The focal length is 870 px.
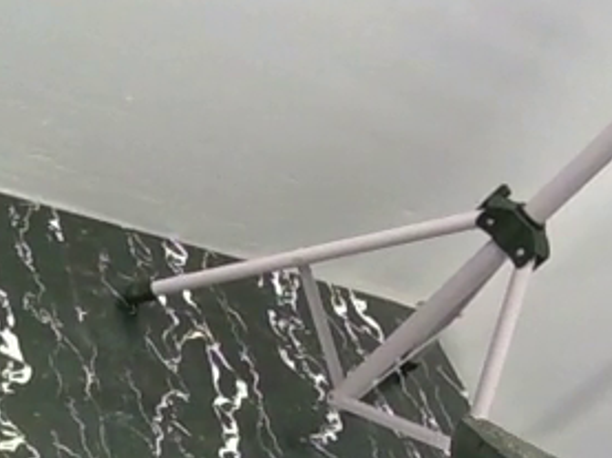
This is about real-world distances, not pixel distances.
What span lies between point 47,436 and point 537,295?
0.637 metres

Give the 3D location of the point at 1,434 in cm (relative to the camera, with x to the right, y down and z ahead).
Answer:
(-20.7, 13.9, 55.9)

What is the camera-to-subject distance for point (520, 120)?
3.099 feet

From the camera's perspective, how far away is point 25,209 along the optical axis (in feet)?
2.489

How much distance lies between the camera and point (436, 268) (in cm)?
107.6

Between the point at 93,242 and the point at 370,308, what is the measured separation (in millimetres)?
372

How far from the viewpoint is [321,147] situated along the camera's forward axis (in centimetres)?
87.2

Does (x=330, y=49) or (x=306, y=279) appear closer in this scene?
(x=330, y=49)

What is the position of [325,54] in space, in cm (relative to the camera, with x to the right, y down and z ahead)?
(1.5, -15.2, 79.7)

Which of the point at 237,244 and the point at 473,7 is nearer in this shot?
the point at 473,7

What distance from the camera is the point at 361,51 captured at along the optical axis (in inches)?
31.87

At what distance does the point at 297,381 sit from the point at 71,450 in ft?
0.926

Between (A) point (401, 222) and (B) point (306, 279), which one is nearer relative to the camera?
(B) point (306, 279)

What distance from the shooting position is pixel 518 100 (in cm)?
92.4

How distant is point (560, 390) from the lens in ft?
3.186

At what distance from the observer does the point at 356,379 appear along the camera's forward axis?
2.487 ft

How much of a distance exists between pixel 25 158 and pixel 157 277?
0.533ft

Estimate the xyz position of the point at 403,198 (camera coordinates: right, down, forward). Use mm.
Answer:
(103, -31, 967)

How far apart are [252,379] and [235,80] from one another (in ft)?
0.874

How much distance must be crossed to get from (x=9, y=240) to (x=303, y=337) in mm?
319

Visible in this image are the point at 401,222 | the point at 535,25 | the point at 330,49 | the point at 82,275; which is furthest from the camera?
the point at 401,222

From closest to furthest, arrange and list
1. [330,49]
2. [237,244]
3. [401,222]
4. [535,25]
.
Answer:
[330,49] < [535,25] < [237,244] < [401,222]

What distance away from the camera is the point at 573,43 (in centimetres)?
89.3
